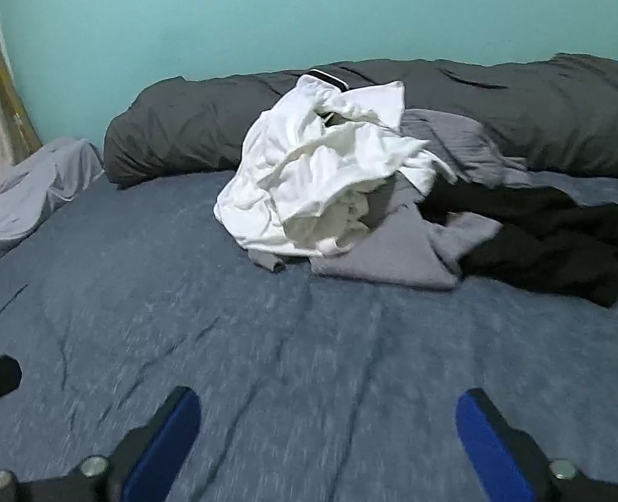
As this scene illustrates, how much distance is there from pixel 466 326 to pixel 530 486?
32.6cm

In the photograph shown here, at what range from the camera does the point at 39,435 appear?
320mm

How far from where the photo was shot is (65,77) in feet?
4.011

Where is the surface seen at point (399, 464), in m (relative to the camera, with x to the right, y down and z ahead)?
(0.073, 0.172, 0.253)

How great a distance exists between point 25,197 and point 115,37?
659mm

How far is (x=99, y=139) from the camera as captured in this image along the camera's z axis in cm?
124.6

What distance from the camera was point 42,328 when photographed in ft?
1.646

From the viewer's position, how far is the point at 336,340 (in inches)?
15.09

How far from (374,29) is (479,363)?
0.872m

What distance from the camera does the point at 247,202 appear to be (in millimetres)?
609

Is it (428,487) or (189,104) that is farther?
(189,104)

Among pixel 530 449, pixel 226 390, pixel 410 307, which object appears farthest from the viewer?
pixel 410 307

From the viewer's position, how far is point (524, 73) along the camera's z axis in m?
0.632

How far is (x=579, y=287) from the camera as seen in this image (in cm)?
34.4

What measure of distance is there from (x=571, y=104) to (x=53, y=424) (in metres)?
0.984

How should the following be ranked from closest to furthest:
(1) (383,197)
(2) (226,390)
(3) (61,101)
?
(2) (226,390) → (1) (383,197) → (3) (61,101)

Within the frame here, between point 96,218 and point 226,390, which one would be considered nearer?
point 226,390

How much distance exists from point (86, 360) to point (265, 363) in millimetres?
266

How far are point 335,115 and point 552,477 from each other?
2.208 feet

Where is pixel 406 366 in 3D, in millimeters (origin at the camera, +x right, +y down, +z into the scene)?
(95, 112, 334)

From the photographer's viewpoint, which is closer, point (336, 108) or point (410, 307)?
point (410, 307)

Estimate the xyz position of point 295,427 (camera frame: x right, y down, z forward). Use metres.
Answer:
(-0.014, 0.158, 0.303)

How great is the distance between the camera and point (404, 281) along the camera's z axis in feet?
1.400
